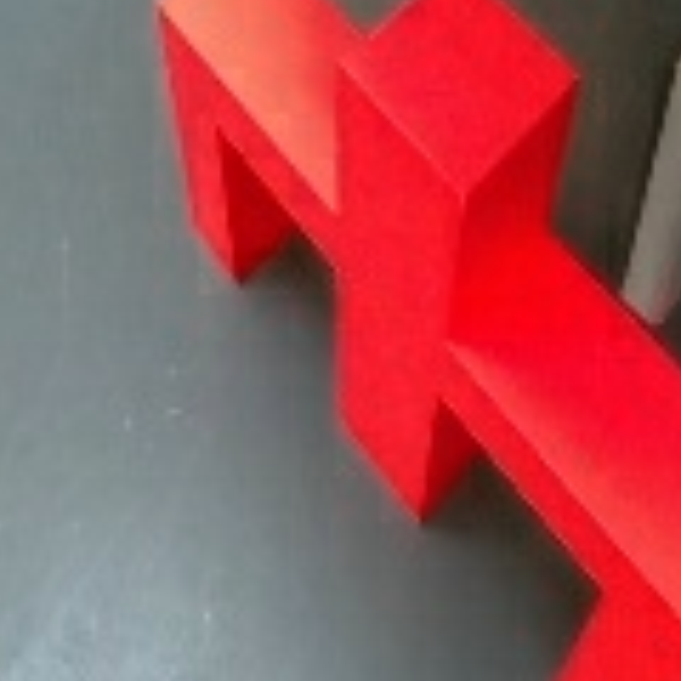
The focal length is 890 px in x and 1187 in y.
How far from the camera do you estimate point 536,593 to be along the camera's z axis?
0.22 m

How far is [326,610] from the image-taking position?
215 mm

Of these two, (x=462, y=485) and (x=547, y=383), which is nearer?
(x=547, y=383)

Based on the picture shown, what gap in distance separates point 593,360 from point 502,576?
0.07 meters

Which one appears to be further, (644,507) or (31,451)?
(31,451)

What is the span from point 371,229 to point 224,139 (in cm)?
6.0

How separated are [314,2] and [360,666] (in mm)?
116

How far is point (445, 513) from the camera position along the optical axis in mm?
225

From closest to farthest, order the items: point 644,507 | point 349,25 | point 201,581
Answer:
point 644,507, point 349,25, point 201,581

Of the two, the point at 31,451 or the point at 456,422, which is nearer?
the point at 456,422

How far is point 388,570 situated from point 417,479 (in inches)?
0.79

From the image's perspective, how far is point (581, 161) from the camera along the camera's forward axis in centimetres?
23.1

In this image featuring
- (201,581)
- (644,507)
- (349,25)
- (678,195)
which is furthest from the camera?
(201,581)

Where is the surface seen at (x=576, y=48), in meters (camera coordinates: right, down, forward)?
(0.063, -0.058, 0.228)

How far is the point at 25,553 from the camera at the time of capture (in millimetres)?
221

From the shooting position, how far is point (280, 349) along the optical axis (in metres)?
0.24

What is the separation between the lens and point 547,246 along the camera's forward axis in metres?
0.17

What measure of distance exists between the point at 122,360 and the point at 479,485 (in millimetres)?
98

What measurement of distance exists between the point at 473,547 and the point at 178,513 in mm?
73

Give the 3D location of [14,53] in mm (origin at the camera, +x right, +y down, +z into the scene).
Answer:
(-103, -69, 285)

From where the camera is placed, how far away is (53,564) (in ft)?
0.72

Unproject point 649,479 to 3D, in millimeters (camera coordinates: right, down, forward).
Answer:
(55, 18, 155)

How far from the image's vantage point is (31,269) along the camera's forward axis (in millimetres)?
253
